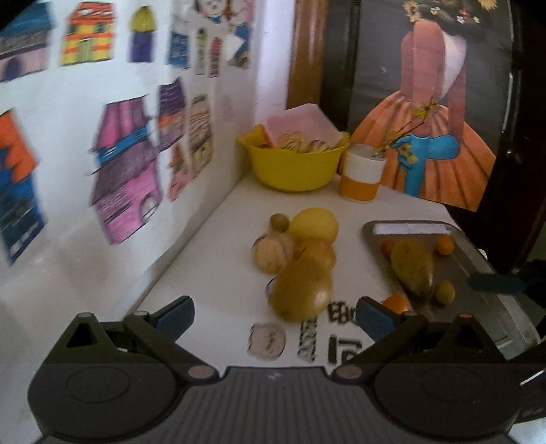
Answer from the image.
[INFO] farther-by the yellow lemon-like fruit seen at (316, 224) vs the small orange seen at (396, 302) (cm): 7.6
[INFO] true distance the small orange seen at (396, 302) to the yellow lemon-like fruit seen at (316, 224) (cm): 13.2
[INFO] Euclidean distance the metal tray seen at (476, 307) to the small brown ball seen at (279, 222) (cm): 30.2
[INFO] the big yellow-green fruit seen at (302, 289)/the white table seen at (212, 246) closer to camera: big yellow-green fruit
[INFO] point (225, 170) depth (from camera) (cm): 41.7
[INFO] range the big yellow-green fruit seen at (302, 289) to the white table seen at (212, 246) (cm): 15.0
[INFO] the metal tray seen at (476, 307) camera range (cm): 24.4
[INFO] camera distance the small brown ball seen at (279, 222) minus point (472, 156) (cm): -30.6
